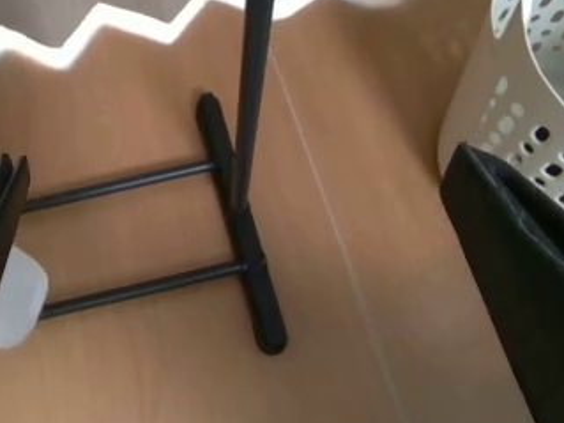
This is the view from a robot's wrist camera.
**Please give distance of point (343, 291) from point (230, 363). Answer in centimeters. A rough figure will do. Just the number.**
19

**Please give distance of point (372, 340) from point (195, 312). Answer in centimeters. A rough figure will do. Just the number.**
24

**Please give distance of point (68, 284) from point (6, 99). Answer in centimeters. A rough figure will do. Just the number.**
34

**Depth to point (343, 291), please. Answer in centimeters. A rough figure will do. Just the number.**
84

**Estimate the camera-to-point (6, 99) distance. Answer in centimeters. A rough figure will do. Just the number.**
89

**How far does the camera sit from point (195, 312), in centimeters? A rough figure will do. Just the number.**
80

